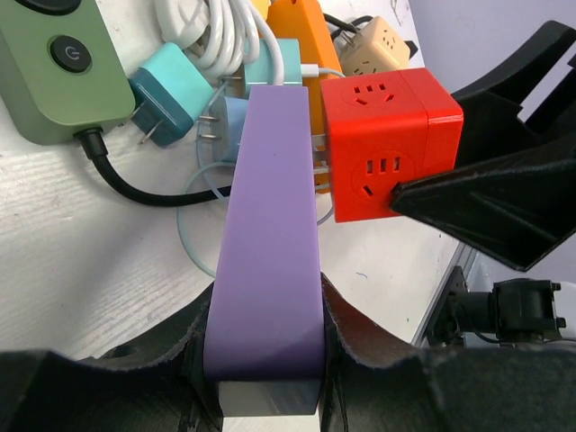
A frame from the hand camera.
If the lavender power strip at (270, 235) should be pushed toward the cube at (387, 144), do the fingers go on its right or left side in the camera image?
Left.

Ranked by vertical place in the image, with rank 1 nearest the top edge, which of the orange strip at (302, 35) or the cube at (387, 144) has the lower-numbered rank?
The orange strip.

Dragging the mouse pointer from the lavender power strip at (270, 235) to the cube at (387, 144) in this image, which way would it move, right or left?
Right.

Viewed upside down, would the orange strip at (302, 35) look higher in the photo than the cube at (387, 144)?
No.

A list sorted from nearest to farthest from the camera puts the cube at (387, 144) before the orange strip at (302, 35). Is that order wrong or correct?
Correct.

